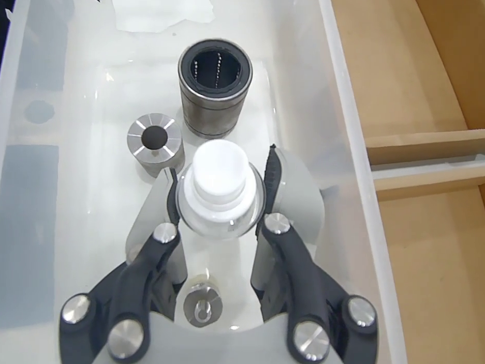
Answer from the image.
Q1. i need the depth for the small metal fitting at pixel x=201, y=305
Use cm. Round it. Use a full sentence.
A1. The small metal fitting at pixel x=201, y=305 appears at a camera distance of 15 centimeters.

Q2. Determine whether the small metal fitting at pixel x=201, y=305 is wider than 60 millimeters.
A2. no

